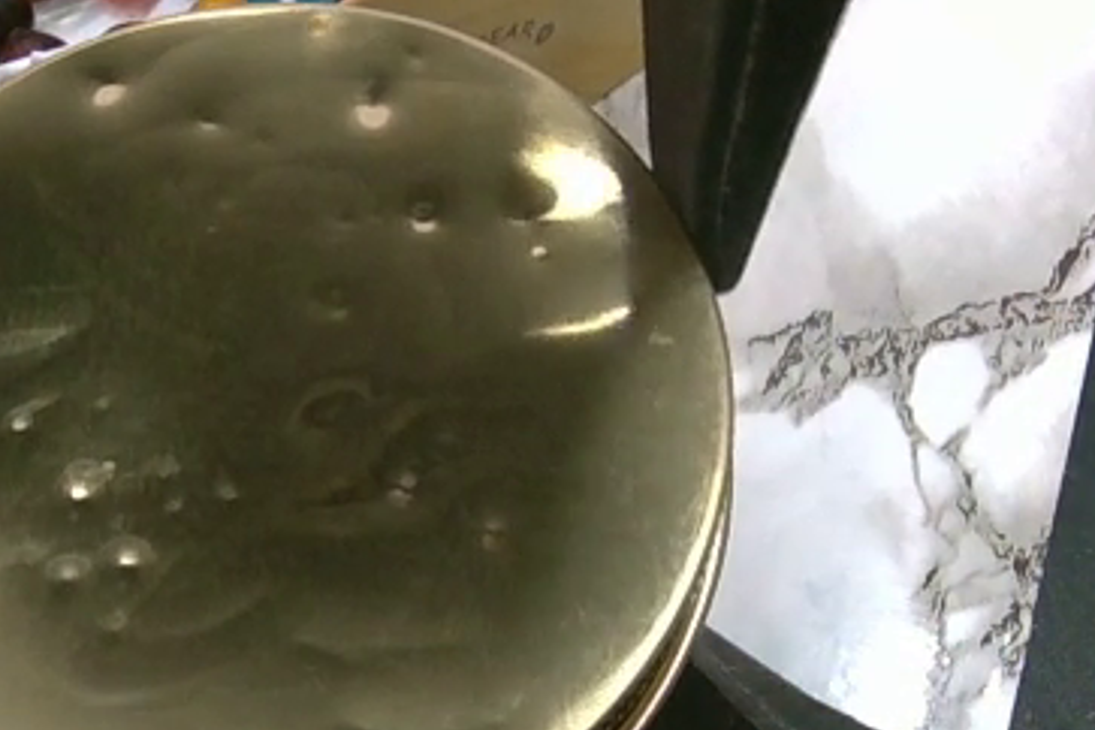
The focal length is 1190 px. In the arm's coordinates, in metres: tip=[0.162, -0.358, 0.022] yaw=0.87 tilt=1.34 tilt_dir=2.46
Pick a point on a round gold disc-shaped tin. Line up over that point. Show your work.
Round gold disc-shaped tin: at (242, 472)
Spot straight below the gripper: (325, 637)
Offset right in the picture ≈ 0.002 m
Offset up in the picture ≈ -0.007 m, ignoring height (the point only appears above the landing spot because of the viewpoint)
Picture right, in the arm's axes = (cos(yaw), sin(yaw)) = (cos(0.87), sin(0.87)) = (0.645, 0.764)
Picture up, in the arm's axes = (-sin(yaw), cos(yaw)) = (-0.764, 0.645)
Move = offset right × picture right + offset up × picture up = 0.002 × (0.645, 0.764) + (-0.007) × (-0.764, 0.645) = (0.007, -0.003) m
New position = tip + move = (0.162, -0.358) + (0.007, -0.003) = (0.169, -0.361) m
Length of the move = √(0.007² + (-0.003)²) = 0.008 m
Lined up before moving (within 0.02 m)? 0.008 < 0.02, so yes
